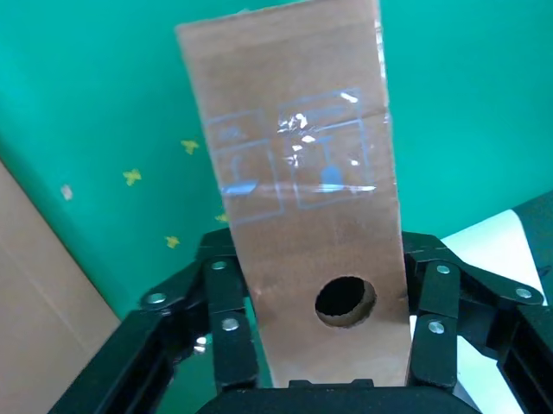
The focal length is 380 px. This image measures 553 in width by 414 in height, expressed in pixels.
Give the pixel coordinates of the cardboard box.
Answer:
(302, 207)

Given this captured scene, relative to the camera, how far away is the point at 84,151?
323mm

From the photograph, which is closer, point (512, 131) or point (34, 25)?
point (34, 25)

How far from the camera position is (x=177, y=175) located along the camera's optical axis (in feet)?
1.13

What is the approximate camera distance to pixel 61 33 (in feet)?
0.94

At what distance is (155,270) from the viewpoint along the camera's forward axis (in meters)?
0.38

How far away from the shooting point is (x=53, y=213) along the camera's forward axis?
340mm

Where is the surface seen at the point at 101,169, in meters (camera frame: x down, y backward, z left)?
(-0.033, -0.332, 0.153)

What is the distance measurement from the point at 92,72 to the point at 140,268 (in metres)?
0.18

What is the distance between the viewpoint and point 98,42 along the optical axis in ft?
0.96

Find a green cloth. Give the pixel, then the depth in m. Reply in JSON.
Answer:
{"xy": [91, 103], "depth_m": 0.309}

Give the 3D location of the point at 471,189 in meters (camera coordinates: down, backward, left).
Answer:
(-0.019, -0.395, -0.208)

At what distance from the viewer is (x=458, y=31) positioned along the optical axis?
33.0 cm

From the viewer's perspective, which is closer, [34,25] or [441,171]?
[34,25]

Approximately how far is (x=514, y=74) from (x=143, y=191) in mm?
366

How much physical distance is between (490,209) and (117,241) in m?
0.39

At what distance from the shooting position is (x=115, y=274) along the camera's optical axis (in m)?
0.38

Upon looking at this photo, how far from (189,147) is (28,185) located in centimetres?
14.1
